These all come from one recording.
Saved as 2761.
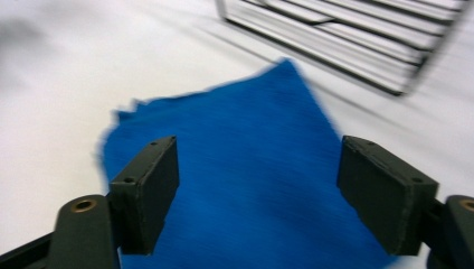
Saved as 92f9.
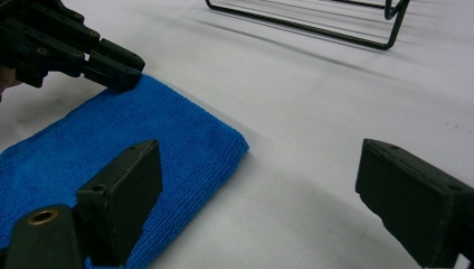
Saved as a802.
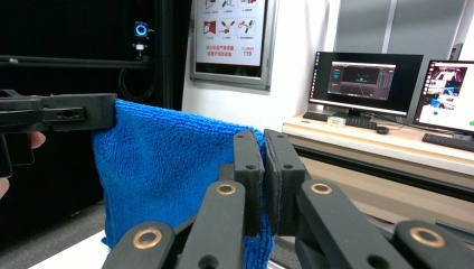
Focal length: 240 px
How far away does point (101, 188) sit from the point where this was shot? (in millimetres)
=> 1576 mm
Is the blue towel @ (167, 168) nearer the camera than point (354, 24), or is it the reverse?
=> The blue towel @ (167, 168)
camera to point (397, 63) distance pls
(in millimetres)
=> 1401 mm
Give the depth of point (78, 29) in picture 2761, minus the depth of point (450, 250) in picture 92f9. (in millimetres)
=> 242 mm
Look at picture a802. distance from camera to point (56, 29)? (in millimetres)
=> 1100 mm
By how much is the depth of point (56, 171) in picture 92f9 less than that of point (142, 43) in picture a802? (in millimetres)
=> 1240 mm
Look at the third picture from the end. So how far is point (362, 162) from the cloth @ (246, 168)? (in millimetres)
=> 98 mm
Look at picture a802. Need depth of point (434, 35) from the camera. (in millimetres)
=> 1438 mm
